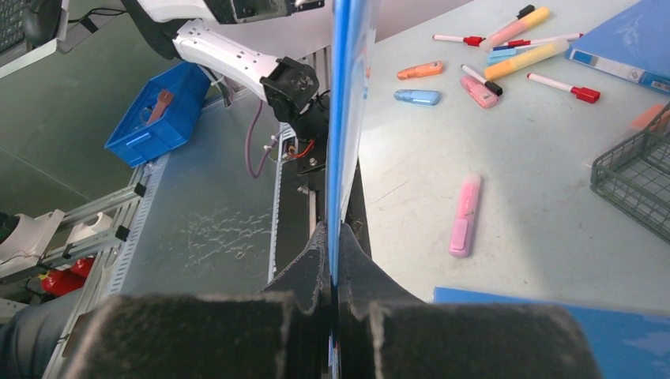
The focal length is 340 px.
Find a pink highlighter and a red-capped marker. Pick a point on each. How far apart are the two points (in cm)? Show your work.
Pink highlighter: pixel (468, 199), depth ≈ 43.6 cm
Red-capped marker: pixel (587, 95), depth ≈ 45.2 cm
Offset across the image ≈ 21.8 cm
Depth offset = 45.2 − 43.6 = 1.6 cm
Straight-line distance = √(offset across the image² + depth offset²) = √(21.8² + 1.6²) = 21.9 cm
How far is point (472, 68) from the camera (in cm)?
59.0
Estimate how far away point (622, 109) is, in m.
0.431
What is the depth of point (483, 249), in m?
0.403
